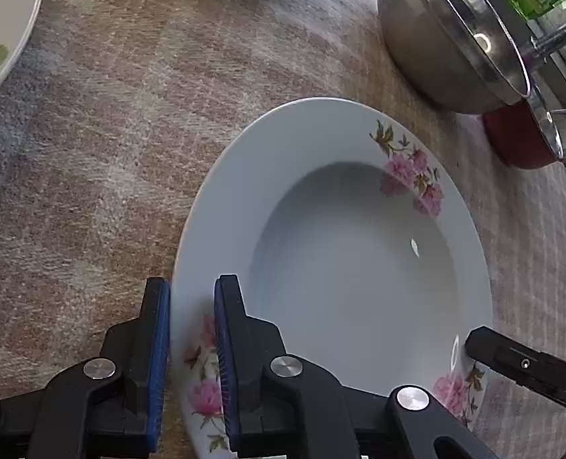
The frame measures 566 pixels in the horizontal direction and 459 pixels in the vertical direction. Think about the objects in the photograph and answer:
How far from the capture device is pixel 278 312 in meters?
0.163

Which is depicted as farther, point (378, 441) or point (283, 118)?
point (283, 118)

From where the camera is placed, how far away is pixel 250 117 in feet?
0.626

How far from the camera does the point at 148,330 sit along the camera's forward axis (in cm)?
9.0

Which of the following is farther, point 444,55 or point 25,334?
point 444,55

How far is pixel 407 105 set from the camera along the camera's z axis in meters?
0.271

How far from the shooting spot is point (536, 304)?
359 millimetres

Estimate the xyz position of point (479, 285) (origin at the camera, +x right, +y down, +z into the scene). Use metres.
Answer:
(0.122, 0.036, 0.231)

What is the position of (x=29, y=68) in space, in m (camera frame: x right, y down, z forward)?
(-0.099, -0.064, 0.131)

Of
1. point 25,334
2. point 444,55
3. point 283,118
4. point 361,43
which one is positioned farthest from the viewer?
point 361,43

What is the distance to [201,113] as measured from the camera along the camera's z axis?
175 millimetres

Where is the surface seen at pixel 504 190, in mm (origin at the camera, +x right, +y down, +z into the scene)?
(215, -30, 353)

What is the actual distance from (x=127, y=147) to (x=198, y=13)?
8.8cm

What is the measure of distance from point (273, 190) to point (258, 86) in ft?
0.240

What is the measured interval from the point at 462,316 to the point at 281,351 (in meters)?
0.168

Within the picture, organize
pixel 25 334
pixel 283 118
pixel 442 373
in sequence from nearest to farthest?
pixel 25 334 → pixel 283 118 → pixel 442 373

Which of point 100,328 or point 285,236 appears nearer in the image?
point 100,328

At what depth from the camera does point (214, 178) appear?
0.136 metres

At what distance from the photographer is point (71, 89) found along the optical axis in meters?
0.141

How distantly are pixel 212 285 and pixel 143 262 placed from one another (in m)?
0.033

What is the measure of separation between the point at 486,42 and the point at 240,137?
0.901 ft

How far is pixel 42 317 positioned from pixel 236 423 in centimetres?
8.5

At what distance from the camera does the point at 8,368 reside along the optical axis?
10.8 cm
